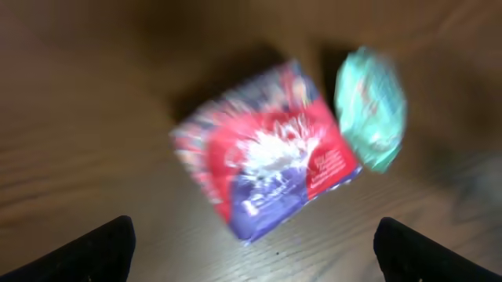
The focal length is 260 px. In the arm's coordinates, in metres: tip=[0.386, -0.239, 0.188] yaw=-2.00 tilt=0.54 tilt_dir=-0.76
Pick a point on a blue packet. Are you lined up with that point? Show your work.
Blue packet: pixel (370, 102)
Spot straight below the gripper: (223, 186)
Offset right in the image ≈ 0.151 m
Offset up in the image ≈ 0.083 m
Image right, in the arm's axes = (cos(yaw), sin(yaw)) = (cos(-2.00), sin(-2.00)) = (-0.416, -0.909)
Image up, in the arm's axes = (-sin(yaw), cos(yaw)) = (0.909, -0.416)
Move = offset right × image right + offset up × image up = 0.151 × (-0.416, -0.909) + 0.083 × (0.909, -0.416) = (0.013, -0.172) m
New position = tip + move = (0.386, -0.239) + (0.013, -0.172) = (0.399, -0.411) m
Length of the move = √(0.013² + (-0.172)²) = 0.172 m
Lined up (within 0.02 m)? 0.172 ≥ 0.02, so no
